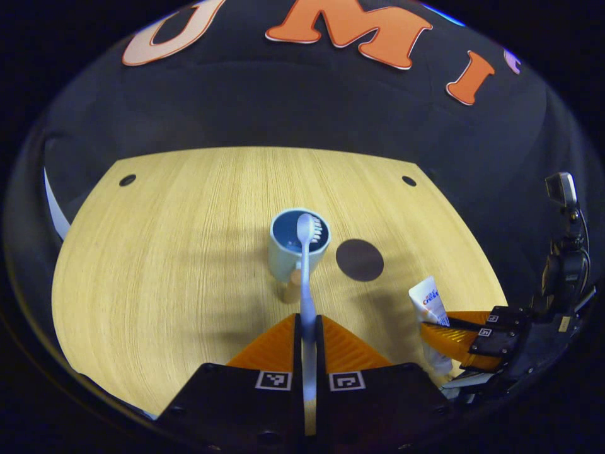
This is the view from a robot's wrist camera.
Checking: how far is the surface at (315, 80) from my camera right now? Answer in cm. about 36.3 centimetres
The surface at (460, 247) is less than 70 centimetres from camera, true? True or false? true
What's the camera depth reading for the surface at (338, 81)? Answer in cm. about 36.7 centimetres
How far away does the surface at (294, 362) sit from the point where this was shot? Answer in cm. about 7.6 centimetres
